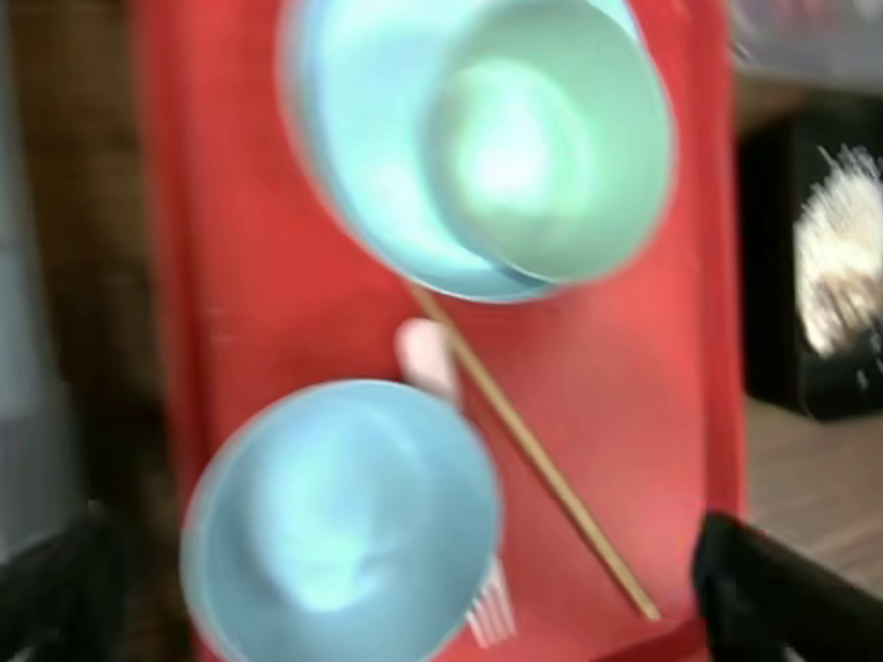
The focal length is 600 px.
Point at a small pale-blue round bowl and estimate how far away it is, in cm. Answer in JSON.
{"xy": [343, 525], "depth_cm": 26.7}
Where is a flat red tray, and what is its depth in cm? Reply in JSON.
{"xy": [219, 276], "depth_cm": 24.6}
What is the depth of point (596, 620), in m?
0.322
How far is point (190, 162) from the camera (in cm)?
24.1
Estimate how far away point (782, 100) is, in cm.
36.6
